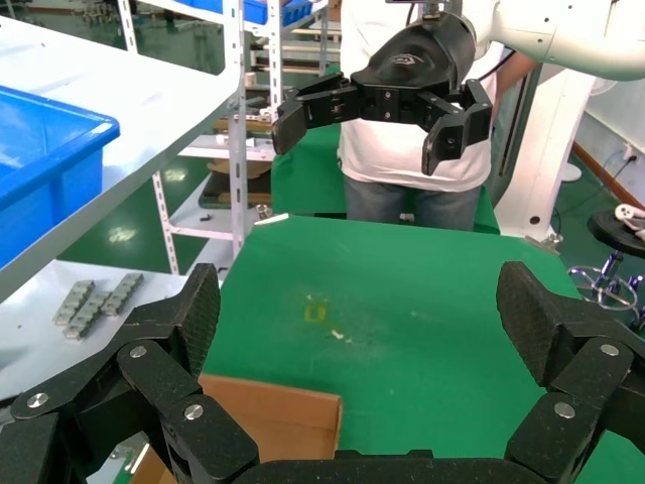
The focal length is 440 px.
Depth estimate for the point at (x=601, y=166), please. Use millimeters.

3348

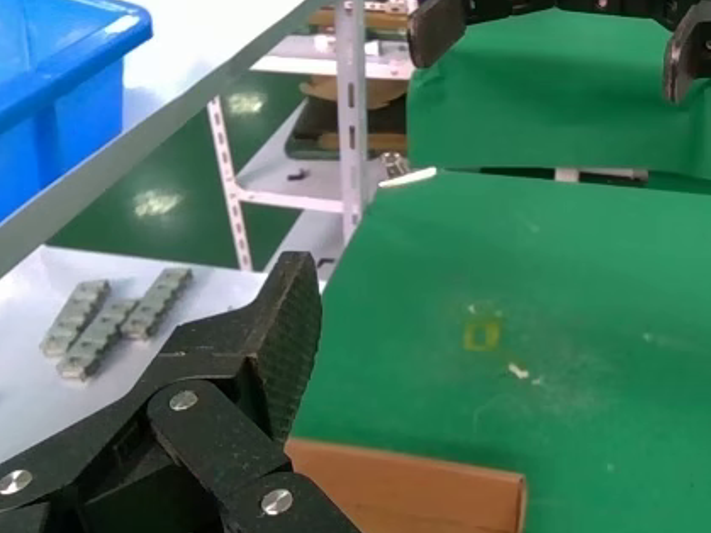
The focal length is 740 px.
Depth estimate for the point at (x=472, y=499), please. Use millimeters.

492

